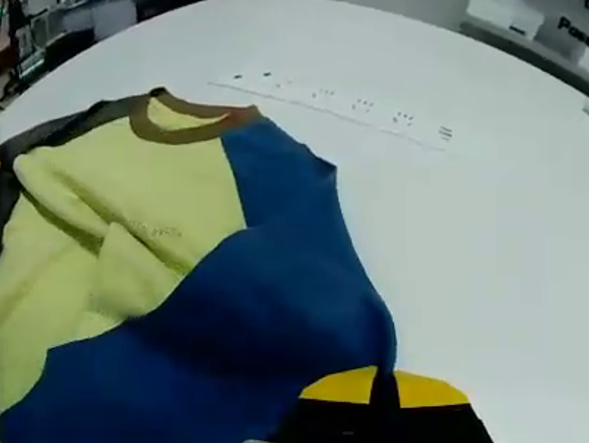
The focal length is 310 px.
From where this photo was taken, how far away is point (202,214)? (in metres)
around 0.181 metres
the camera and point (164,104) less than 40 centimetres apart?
yes
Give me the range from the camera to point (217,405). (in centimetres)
around 10.8 centimetres
